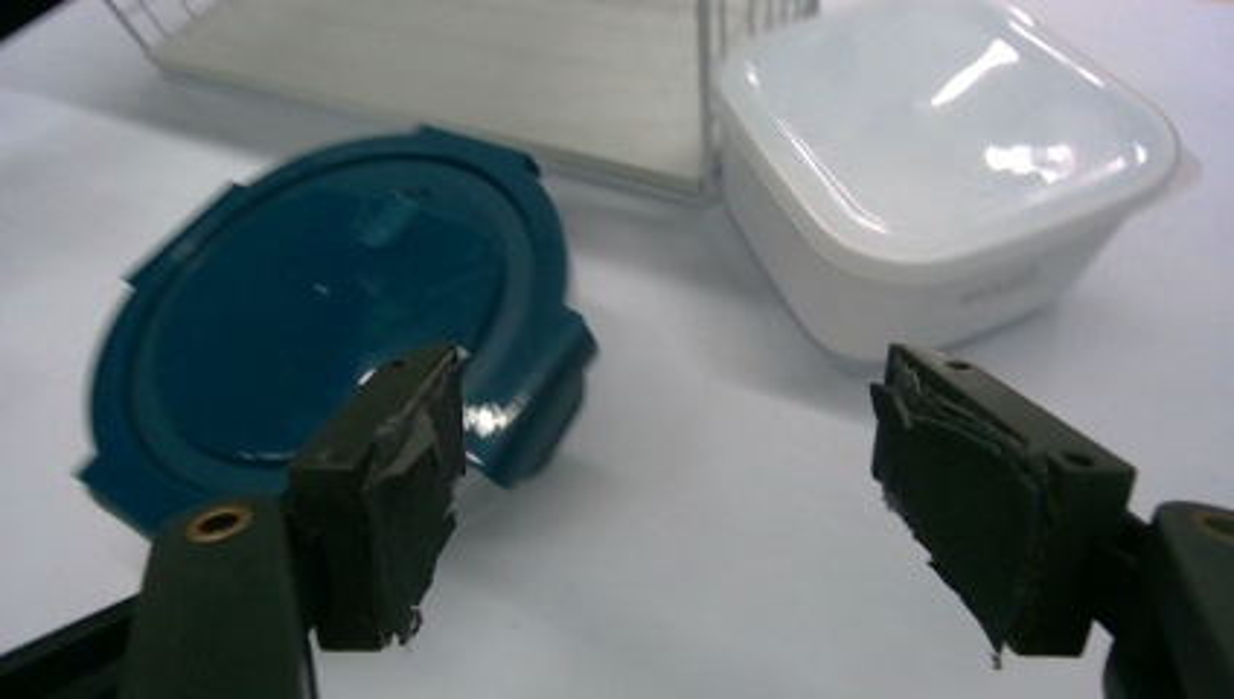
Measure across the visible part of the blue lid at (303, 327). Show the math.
Physical size ≈ 14.3 cm
Opposite edges: (102, 354), (563, 294)
Size in pixels = sqrt((563 - 102)^2 + (354 - 294)^2) = 465 px
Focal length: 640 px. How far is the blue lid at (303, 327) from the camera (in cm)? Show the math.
Distance from the camera = focal length * physical size / size in pixels = 640 * 14.3 / 465 = 19.7 cm
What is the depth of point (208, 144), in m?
0.367
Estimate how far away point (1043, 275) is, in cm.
20.0
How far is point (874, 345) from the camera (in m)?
0.212
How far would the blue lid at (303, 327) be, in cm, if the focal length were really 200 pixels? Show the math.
Distance from the camera = focal length * physical size / size in pixels = 200 * 14.3 / 465 = 6.2 cm
